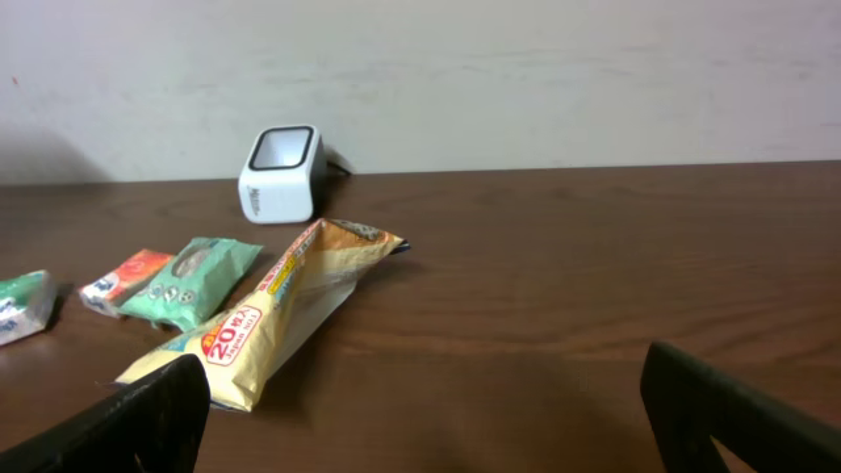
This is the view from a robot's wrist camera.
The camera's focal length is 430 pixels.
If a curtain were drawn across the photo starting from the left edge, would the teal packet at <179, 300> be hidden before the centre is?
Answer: yes
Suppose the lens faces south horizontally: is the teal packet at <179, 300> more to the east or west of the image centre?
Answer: east
